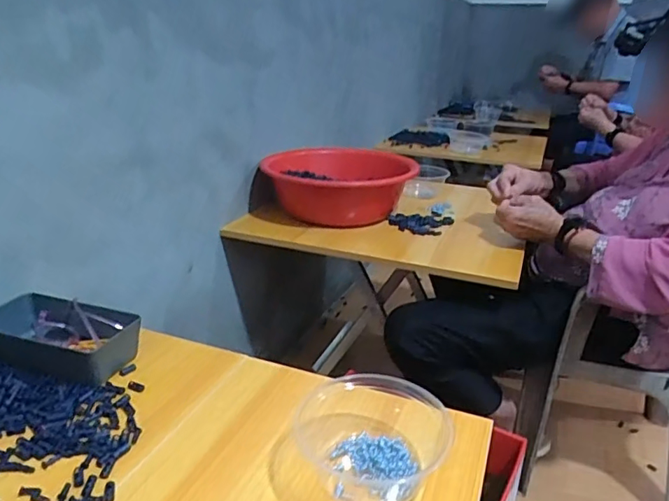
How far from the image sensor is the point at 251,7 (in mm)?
1022

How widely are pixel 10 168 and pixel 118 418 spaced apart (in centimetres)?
32.5

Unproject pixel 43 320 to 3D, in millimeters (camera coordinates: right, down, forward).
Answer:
(-363, 88, 646)

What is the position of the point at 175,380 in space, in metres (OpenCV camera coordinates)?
(-0.184, 0.151, 0.601)

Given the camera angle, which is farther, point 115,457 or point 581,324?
point 581,324

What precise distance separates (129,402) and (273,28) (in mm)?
901

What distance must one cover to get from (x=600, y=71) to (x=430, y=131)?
0.93m

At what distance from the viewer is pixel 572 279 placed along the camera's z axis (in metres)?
1.00

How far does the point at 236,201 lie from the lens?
3.580 ft

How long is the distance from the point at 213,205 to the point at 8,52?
1.500ft

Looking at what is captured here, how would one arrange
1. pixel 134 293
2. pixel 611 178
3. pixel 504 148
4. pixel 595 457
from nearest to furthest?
pixel 134 293, pixel 611 178, pixel 595 457, pixel 504 148

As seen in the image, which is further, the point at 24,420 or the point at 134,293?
the point at 134,293

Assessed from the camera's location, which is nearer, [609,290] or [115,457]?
[115,457]

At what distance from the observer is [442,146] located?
6.125 ft

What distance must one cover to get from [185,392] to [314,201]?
1.868 ft

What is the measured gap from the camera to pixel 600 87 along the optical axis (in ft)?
7.79

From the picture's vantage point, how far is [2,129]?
601mm

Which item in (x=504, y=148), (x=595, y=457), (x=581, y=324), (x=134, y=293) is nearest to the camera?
(x=134, y=293)

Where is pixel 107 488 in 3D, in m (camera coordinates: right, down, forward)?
(-0.196, 0.205, 0.448)

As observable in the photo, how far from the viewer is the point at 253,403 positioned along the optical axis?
574mm

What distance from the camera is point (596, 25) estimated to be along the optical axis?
7.116 ft

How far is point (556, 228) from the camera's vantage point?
0.94m

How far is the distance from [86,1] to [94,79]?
3.82 inches
